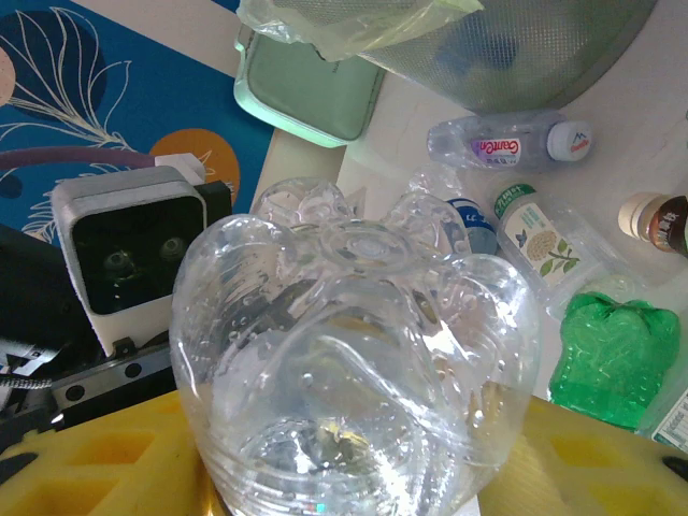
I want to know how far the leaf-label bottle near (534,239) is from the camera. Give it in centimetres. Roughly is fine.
31 centimetres.
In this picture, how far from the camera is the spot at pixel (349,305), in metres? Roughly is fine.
0.08 metres.
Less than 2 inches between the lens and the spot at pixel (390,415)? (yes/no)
No.
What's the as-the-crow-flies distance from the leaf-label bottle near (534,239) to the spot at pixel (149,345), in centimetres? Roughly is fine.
27 centimetres.
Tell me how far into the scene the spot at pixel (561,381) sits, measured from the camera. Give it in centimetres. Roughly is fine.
27 centimetres.
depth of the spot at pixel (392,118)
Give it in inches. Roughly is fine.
26 inches.
